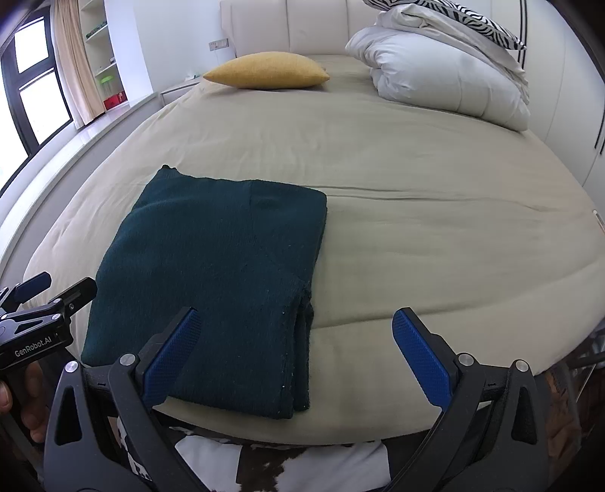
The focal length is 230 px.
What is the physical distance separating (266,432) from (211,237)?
17.2 cm

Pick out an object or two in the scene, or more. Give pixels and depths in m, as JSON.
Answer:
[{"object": "dark green knit garment", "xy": [223, 273], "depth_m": 0.185}]

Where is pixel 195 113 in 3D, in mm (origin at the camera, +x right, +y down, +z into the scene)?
(-290, -400, 537)

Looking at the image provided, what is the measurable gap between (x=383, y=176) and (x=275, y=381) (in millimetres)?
288

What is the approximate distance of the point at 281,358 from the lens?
0.137 m

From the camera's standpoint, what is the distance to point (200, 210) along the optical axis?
238 mm

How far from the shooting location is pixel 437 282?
0.654ft

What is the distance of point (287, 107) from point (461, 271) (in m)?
0.516

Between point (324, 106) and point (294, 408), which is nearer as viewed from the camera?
point (294, 408)

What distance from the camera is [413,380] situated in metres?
0.148

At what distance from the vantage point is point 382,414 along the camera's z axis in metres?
0.135

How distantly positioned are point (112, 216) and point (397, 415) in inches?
17.07

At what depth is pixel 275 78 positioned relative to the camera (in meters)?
0.595

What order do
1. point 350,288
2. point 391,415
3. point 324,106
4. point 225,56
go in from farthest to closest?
1. point 225,56
2. point 324,106
3. point 350,288
4. point 391,415

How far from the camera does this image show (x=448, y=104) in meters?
0.464

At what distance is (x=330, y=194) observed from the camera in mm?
282

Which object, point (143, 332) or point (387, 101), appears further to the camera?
point (387, 101)

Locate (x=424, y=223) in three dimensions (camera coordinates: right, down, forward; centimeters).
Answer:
(14.5, -3.8, 24.8)
